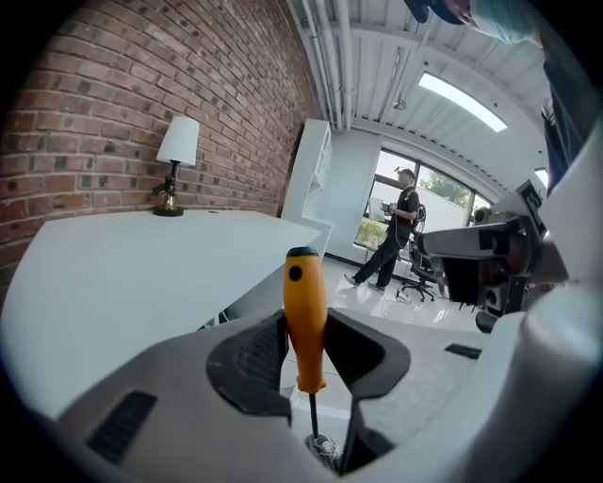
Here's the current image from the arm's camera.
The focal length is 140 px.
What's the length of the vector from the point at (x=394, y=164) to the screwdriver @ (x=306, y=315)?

Roughly 3.743 meters.

